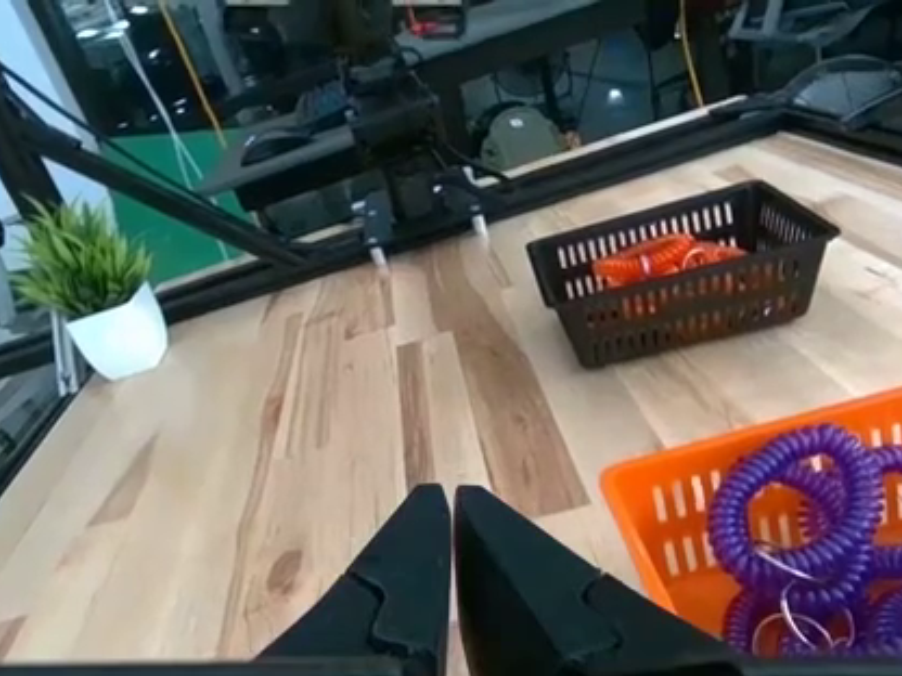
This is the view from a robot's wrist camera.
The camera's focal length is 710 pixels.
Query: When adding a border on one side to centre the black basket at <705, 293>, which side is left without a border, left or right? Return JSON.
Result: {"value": "left"}
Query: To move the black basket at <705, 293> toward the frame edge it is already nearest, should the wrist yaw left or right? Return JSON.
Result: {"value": "left"}
